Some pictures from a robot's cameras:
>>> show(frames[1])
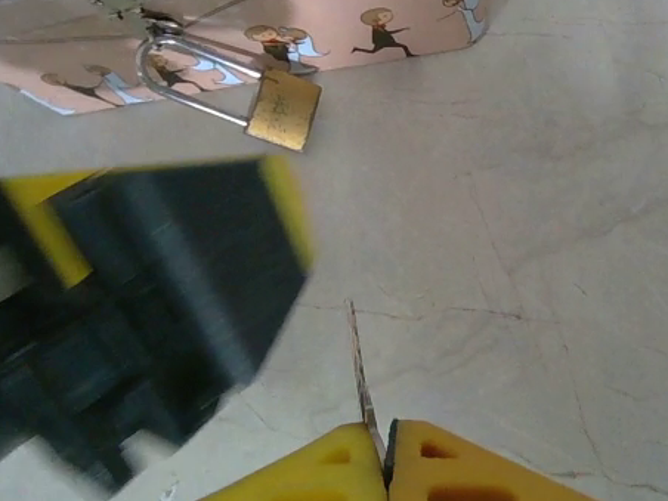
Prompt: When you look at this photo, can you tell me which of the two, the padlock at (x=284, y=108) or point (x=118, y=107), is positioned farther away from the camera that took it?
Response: Probably point (x=118, y=107).

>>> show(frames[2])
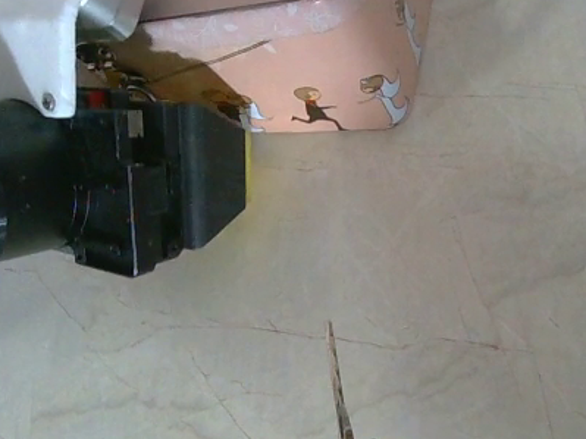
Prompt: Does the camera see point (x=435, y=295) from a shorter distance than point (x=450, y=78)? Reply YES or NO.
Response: YES.

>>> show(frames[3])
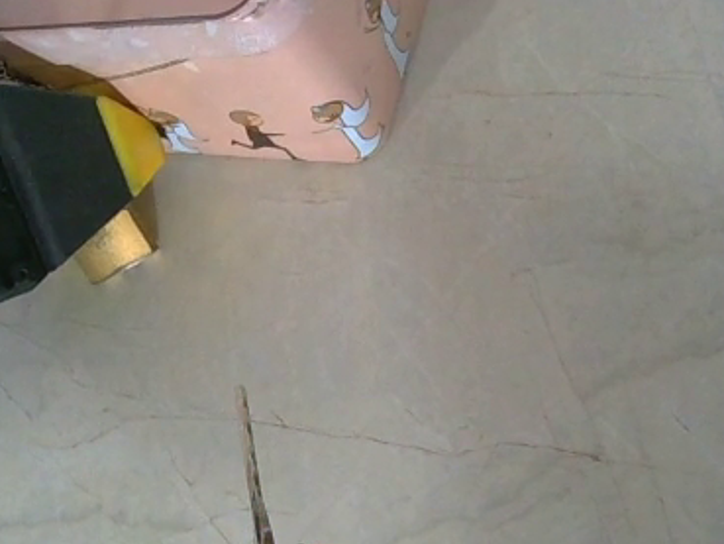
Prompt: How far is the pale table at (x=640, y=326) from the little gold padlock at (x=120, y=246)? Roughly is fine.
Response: Just about 181 mm.

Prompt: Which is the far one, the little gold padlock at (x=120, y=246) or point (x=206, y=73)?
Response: The little gold padlock at (x=120, y=246) is the more distant one.

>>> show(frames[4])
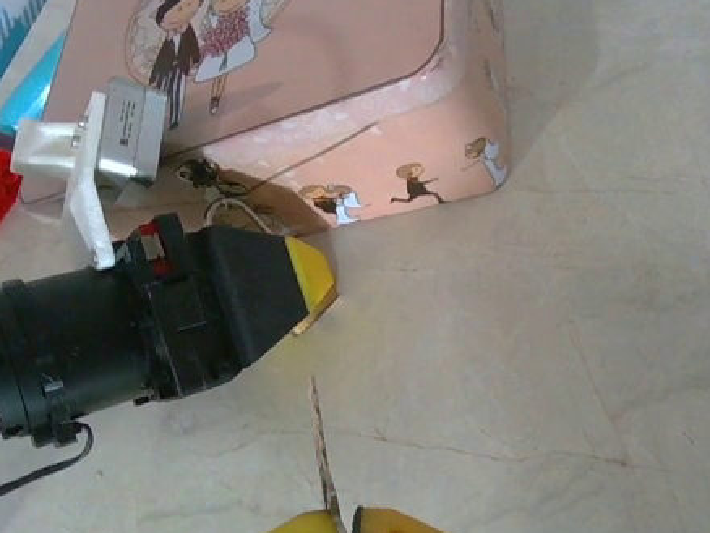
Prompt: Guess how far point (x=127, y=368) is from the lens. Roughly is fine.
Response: Point (x=127, y=368) sits about 233 mm away.

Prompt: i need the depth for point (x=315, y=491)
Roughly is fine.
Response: Depth: 277 mm.

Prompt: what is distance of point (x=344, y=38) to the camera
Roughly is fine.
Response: It's roughly 263 mm from the lens.

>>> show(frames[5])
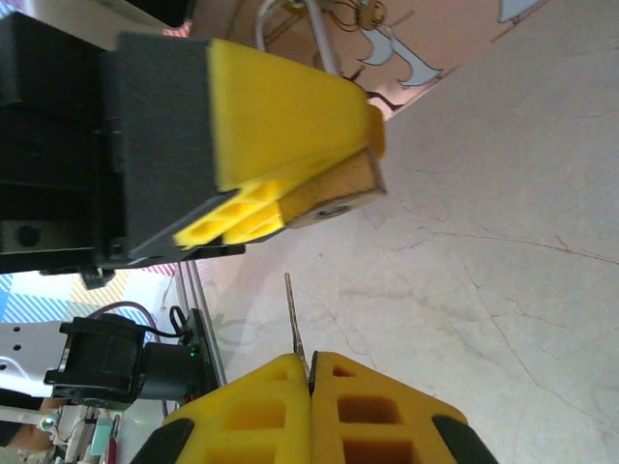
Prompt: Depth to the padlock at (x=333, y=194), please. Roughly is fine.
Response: The camera is 98 mm from the padlock at (x=333, y=194).

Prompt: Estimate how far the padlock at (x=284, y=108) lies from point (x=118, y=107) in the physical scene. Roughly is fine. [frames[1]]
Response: Roughly 116 mm.

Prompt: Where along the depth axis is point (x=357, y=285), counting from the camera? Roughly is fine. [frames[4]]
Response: I'd say 314 mm.

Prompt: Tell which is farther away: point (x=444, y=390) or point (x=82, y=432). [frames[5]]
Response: Point (x=82, y=432), I'd say.

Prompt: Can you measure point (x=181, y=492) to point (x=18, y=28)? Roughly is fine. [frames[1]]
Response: Looks like 198 mm.

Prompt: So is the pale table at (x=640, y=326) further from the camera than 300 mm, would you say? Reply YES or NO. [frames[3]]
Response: NO.

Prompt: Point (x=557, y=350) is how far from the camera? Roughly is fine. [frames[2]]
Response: Estimated at 199 mm.

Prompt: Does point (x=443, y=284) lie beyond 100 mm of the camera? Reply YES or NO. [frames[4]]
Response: YES.

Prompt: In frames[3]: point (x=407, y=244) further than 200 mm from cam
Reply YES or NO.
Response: YES.

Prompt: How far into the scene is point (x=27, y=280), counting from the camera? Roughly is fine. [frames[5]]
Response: 629 mm, roughly.

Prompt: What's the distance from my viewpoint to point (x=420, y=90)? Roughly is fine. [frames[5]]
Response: About 239 mm from the camera.

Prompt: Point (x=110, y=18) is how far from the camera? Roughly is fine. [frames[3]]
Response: Roughly 222 mm from the viewpoint.

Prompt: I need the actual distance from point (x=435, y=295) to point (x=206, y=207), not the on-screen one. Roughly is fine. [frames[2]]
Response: 100 mm or so.

